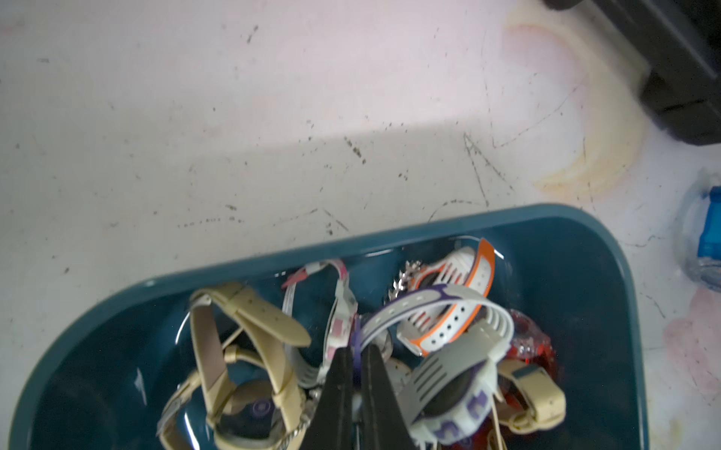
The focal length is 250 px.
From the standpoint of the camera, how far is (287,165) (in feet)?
0.488

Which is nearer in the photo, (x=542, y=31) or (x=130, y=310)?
(x=130, y=310)

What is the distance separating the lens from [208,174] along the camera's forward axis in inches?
5.53

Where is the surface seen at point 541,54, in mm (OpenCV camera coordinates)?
(135, -112, 183)

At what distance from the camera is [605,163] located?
197mm

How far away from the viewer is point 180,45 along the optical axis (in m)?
0.136

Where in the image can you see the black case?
(682, 77)

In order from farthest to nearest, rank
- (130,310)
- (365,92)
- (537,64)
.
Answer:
(537,64)
(365,92)
(130,310)

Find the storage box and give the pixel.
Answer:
[429, 229]

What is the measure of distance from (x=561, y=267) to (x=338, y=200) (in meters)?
0.132

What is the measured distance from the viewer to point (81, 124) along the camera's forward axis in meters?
0.128

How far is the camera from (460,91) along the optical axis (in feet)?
0.559

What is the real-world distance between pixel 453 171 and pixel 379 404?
0.465 ft

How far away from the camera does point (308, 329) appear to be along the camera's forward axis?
5.89 inches

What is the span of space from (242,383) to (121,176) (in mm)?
124

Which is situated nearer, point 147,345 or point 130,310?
point 130,310

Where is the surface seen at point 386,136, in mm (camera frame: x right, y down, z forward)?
(20, -49, 160)

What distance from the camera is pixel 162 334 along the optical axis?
127 mm

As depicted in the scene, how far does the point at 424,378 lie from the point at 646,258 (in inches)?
9.80
